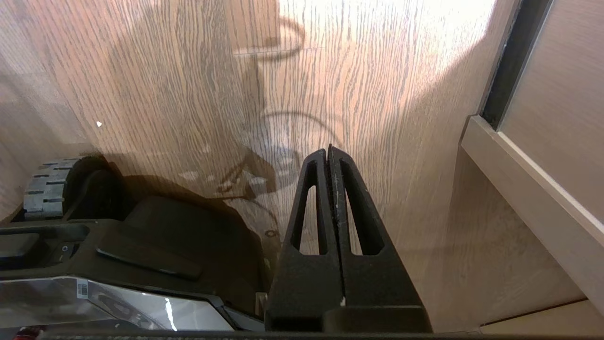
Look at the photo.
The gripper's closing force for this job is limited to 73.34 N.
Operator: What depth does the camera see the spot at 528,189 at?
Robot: 14.5 inches
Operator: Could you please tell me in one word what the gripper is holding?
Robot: Nothing
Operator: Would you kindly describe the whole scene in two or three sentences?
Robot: A black gripper with its pointed fingers together reaches over a glossy wood-grain surface marked by shadows and reflections. At the lower left is a dark machine-like object with a ridged grey wheel and a shiny silver part. Pale wooden boards or panels run along the right side.
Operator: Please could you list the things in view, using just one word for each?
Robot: Gripper, wheel, machine, wood, shadows
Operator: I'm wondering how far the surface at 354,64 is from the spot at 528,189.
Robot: 10.9 inches
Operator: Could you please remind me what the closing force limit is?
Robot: It is 73.34 N.
